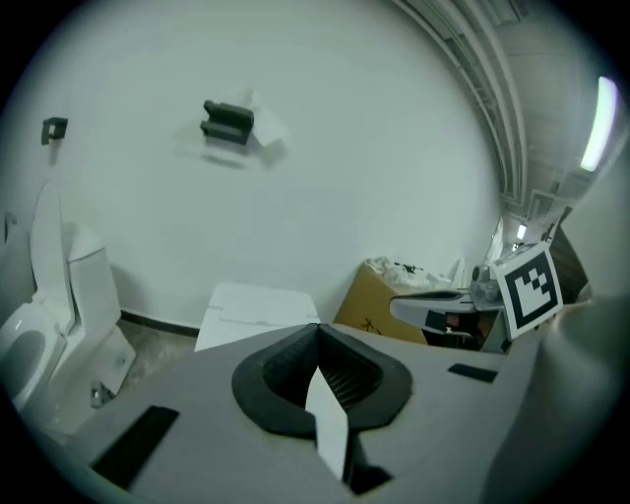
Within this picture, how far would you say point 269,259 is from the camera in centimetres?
63.3

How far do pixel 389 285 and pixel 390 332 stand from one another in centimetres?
22.0

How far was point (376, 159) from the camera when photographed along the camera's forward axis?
0.625 m

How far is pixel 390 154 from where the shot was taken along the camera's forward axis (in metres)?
0.634

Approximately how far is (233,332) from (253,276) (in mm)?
295

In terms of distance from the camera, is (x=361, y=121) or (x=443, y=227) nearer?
(x=361, y=121)

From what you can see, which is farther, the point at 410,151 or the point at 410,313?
the point at 410,151

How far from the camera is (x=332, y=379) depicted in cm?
8.5

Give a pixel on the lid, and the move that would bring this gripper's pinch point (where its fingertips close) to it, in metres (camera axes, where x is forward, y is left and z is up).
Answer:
(257, 313), offset (0.327, 0.195, -0.145)

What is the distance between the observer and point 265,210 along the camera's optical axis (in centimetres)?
55.4

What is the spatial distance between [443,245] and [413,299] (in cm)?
148.9

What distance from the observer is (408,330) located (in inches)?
20.64

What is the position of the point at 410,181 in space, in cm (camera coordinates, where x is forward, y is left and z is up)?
(74.3, -55.7, 41.2)

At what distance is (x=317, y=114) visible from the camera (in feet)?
1.533

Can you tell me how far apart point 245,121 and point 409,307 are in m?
0.641

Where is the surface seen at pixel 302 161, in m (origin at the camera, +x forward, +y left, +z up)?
(0.530, 0.053, 0.352)

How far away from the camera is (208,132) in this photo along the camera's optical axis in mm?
362

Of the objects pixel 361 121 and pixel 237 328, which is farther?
pixel 361 121

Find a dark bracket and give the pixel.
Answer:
[227,120]
